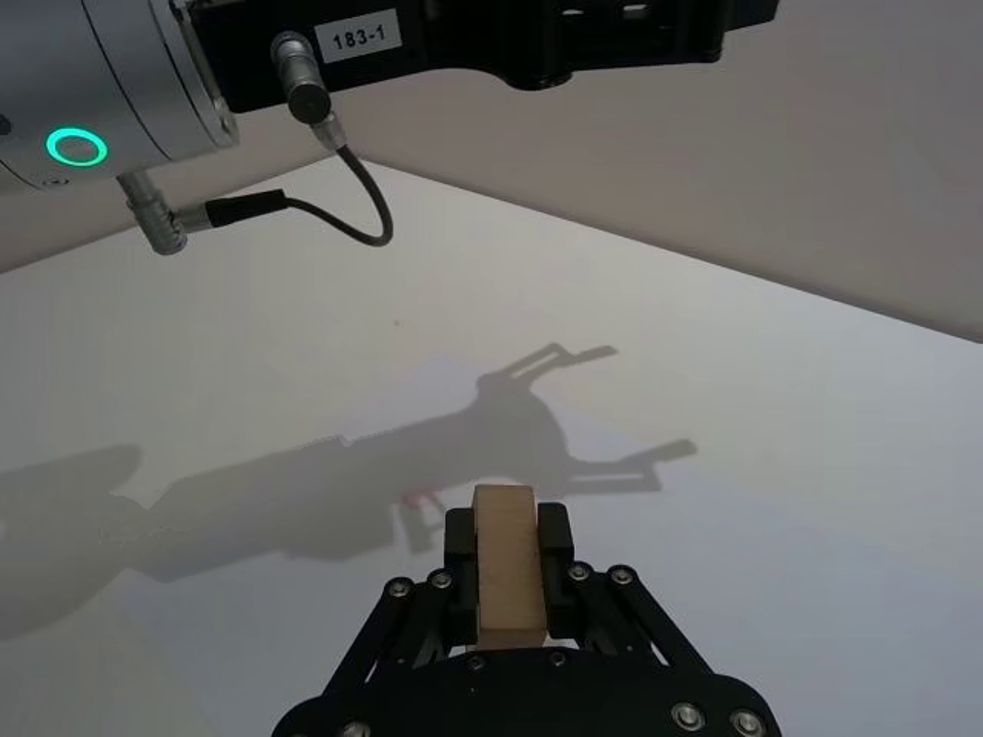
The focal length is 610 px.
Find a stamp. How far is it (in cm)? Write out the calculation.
Pixel: (507, 590)
Endpoints: (478, 567), (539, 564)
Span in the image = √((539 − 478)² + (567 − 564)²) = 61 px
Actual span ≈ 1.6 cm
Distance from the camera = focal length × actual span ÷ span in the image = 610 × 1.6 ÷ 61 = 16.0 cm
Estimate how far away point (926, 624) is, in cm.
23.3
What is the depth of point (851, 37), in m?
0.323
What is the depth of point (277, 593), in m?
0.260
